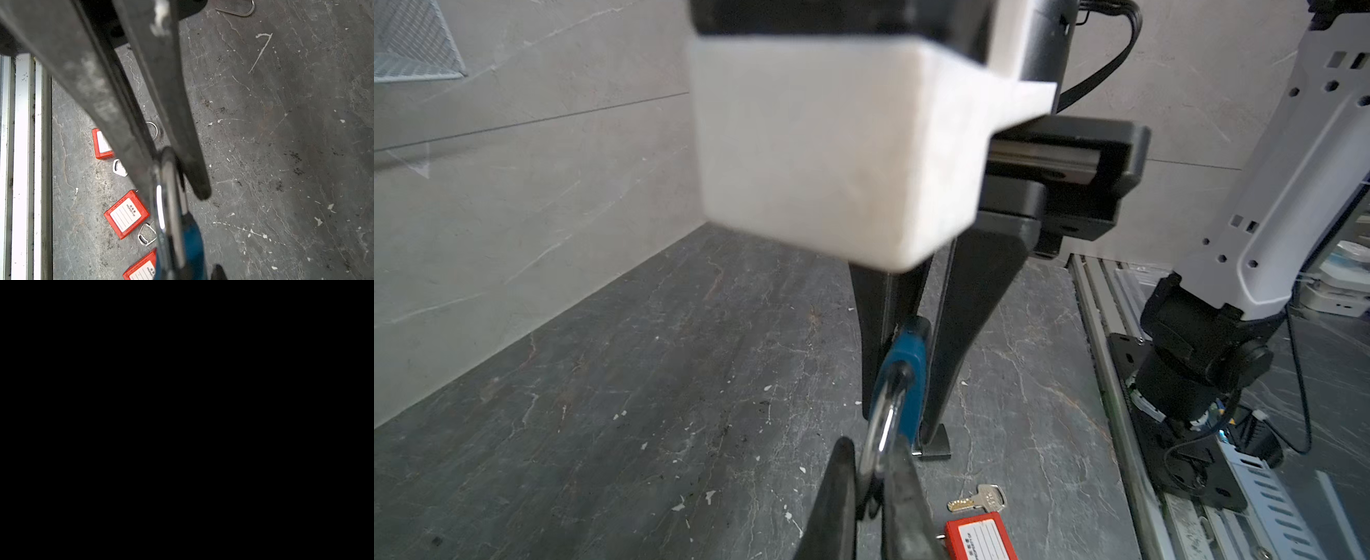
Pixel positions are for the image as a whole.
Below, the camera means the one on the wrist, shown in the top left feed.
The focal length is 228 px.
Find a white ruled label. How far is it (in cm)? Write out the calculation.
Position in the image: (124, 215)
Edge pixels: (115, 222), (135, 206)
Size in pixels = √((135 - 115)² + (222 - 206)²) = 26 px
Physical size ≈ 3.1 cm
Distance = focal length × physical size / size in pixels = 228 × 3.1 / 26 = 27.2 cm
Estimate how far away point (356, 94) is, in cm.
32.2
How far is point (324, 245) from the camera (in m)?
0.292
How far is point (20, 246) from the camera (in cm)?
30.2
